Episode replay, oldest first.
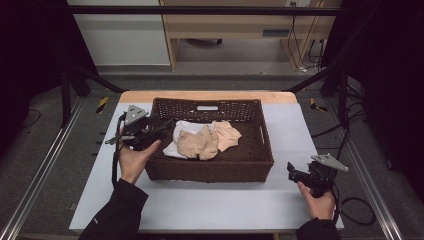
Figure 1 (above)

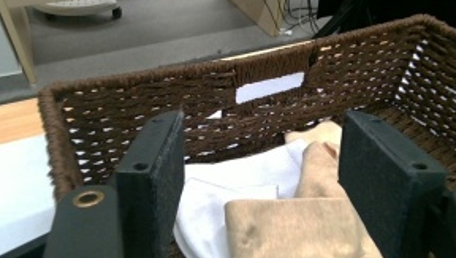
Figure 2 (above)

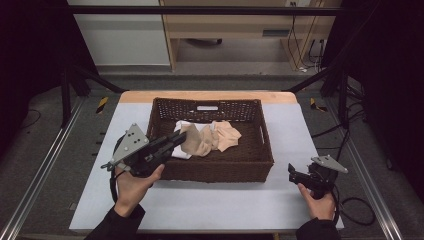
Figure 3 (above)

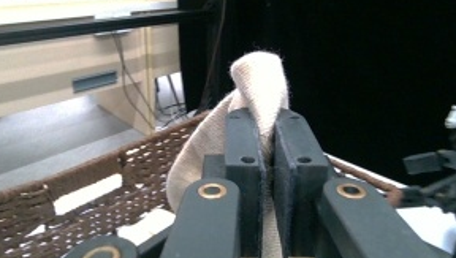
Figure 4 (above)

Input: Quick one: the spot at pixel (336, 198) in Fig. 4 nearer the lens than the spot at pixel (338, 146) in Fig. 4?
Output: Yes.
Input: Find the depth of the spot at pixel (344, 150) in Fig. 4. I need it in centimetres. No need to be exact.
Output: 148 cm.
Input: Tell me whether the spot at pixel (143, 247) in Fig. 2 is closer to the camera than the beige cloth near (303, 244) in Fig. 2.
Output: Yes.
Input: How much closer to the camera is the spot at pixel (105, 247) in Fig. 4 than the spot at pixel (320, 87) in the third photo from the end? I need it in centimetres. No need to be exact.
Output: 30 cm.
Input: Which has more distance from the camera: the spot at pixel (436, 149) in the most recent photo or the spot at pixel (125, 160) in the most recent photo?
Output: The spot at pixel (436, 149) in the most recent photo.
